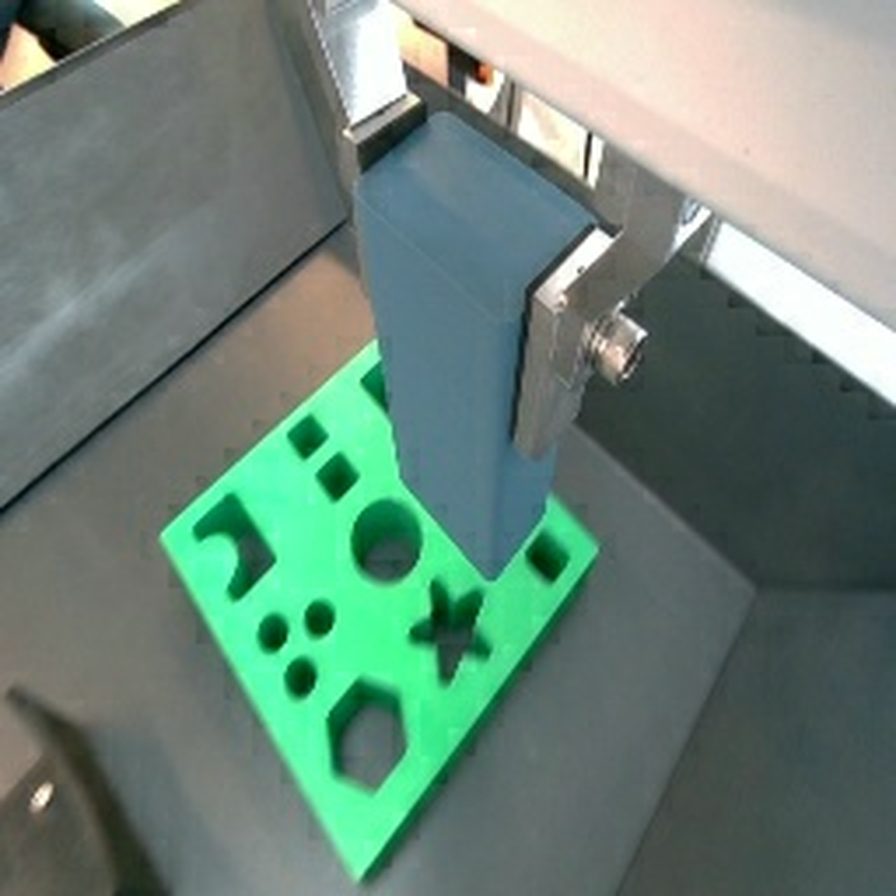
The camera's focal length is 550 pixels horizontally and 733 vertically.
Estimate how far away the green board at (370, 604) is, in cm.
36.5
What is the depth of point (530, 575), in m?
0.39
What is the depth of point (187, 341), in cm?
53.0
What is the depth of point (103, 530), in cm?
45.5
